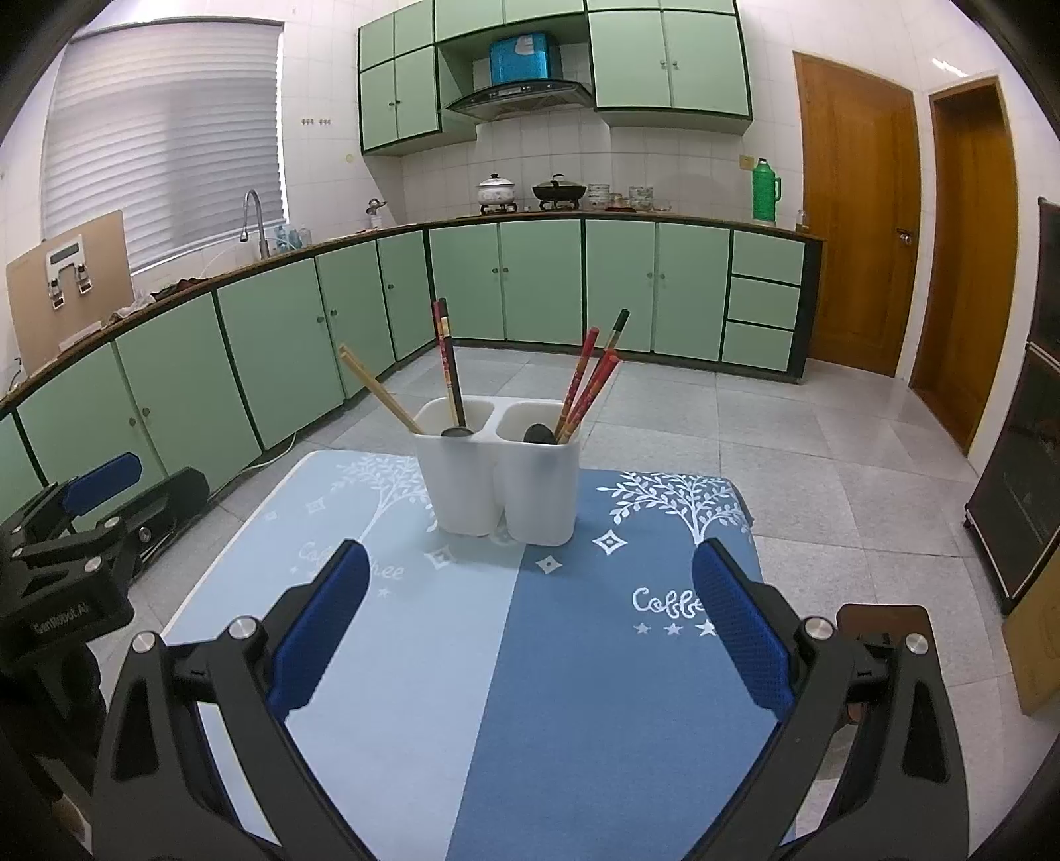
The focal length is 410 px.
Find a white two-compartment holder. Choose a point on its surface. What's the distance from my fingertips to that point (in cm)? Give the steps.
Where the fingertips would meet: at (534, 544), depth ≈ 12.9 cm
White two-compartment holder: at (480, 476), depth ≈ 35.6 cm
Forward = object depth - fingertip depth = 35.6 - 12.9 = 22.7 cm
Right of the fingertips ≈ -4.6 cm
Down from the fingertips ≈ 0.2 cm
Straight-line distance = √(forward² + right² + down²) = √(22.7² + (-4.6)² + 0.2²) = 23.2 cm
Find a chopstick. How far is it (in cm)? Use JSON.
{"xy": [370, 381], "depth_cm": 30.2}
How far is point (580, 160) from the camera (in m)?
2.08
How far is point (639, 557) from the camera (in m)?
0.36
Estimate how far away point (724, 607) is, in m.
0.09
